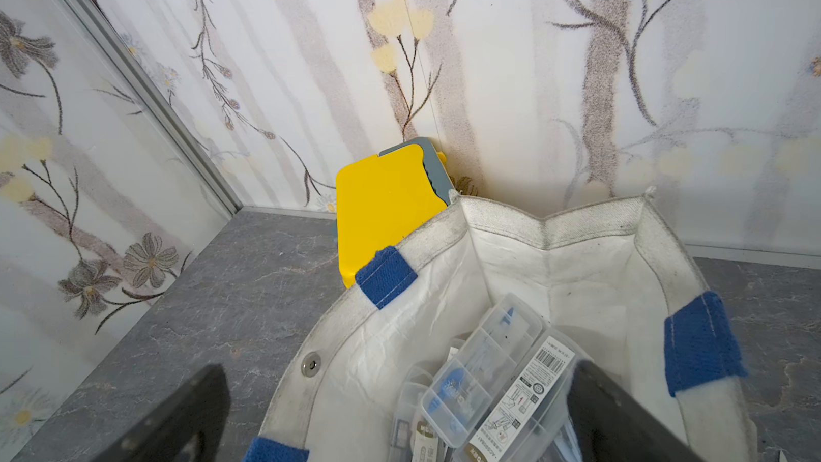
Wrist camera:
gripper axis vs the canvas bag at (546, 227): inside 4.7 cm? (Y/N)
N.

Ignoring left-right and up-down, how far ahead of the fingers along the approach axis is the canvas bag at (546, 227) (centimeters)? Round it.
That'd be 14 cm.

